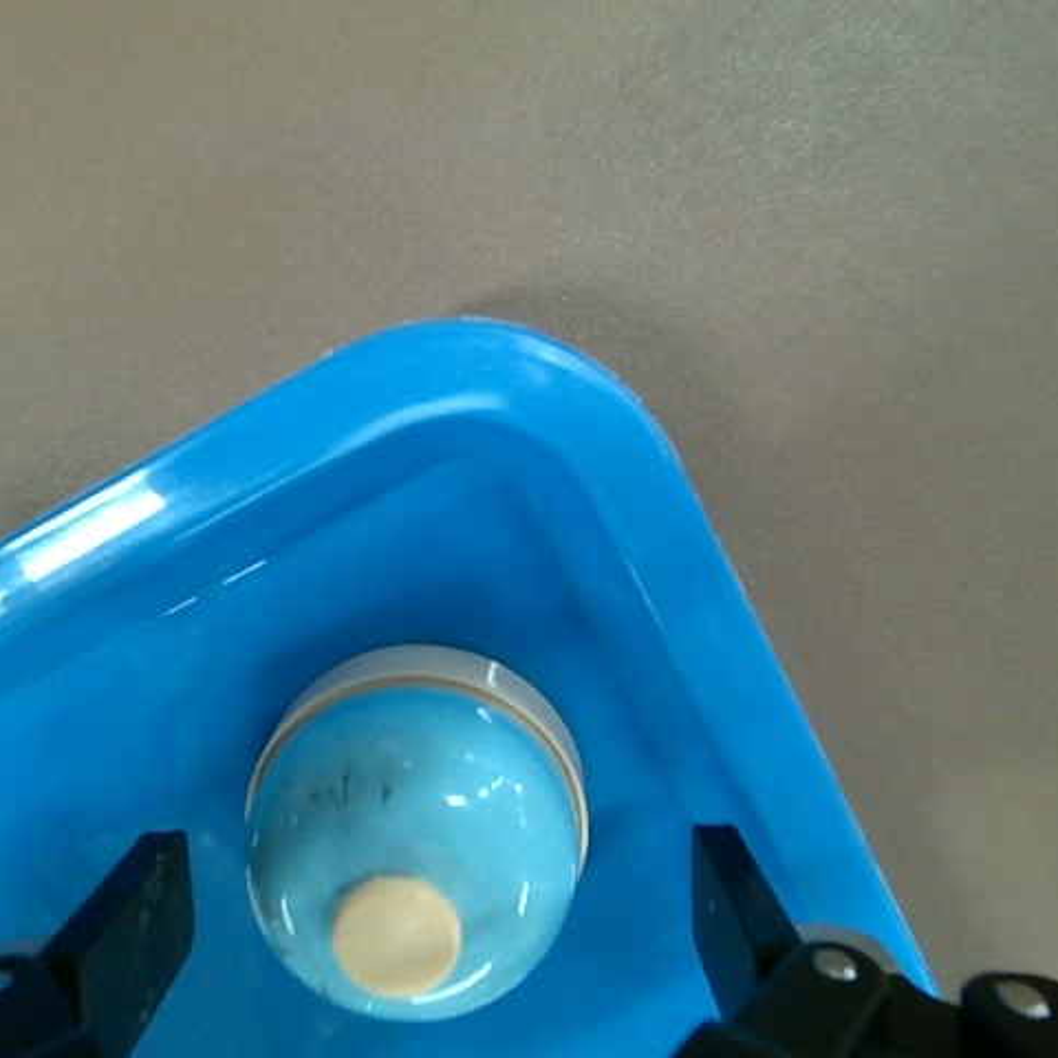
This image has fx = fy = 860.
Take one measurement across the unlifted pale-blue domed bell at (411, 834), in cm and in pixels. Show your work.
Physical span ≈ 5.9 cm
Edge pixels: (247, 834), (589, 834)
Span in pixels = 589 − 247 = 342 px
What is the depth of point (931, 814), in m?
0.17
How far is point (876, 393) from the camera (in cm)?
15.6
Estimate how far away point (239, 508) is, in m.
0.13
